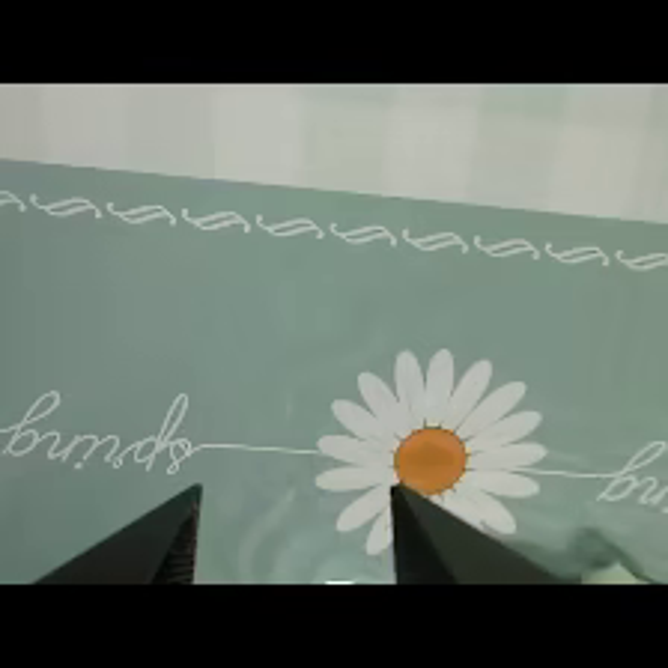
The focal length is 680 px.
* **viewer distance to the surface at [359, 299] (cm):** 34
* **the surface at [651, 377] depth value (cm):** 35
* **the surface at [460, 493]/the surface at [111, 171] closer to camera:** surface at [111, 171]
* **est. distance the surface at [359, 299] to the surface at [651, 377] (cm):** 16
